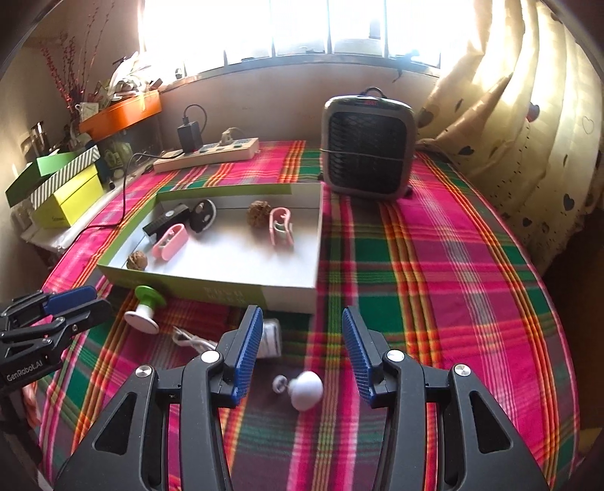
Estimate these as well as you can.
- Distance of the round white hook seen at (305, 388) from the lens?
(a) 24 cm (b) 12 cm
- b
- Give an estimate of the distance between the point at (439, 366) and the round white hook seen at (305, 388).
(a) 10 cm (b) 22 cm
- a
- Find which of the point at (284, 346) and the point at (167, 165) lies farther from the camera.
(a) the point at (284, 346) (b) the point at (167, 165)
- b
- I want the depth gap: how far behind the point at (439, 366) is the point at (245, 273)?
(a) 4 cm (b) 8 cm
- b
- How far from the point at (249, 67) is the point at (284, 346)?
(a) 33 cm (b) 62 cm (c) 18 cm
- b
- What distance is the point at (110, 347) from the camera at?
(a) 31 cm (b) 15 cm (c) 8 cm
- b
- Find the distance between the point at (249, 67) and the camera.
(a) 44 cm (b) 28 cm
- a
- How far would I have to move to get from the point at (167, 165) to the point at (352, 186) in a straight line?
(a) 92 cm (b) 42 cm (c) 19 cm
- b
